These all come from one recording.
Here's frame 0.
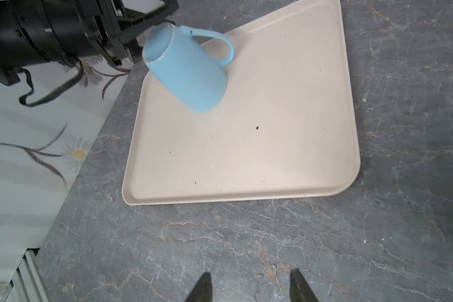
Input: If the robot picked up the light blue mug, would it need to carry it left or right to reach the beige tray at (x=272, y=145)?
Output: right
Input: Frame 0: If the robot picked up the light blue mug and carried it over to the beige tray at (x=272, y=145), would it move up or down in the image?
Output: down
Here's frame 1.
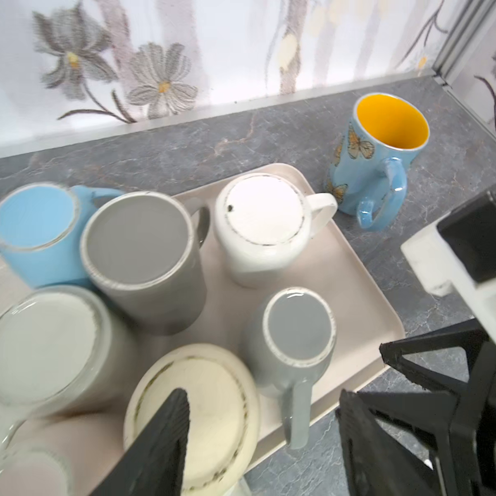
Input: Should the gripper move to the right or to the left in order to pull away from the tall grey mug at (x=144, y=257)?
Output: right
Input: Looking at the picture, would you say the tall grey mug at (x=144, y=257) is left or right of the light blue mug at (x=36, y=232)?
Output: right
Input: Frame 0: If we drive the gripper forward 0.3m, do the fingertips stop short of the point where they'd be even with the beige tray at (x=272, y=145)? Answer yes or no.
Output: no
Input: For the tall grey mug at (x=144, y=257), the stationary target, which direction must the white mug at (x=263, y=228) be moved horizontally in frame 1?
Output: left
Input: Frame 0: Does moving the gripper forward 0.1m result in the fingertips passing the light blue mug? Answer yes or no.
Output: no
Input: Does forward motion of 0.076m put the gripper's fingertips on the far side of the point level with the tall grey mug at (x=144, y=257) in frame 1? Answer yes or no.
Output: no
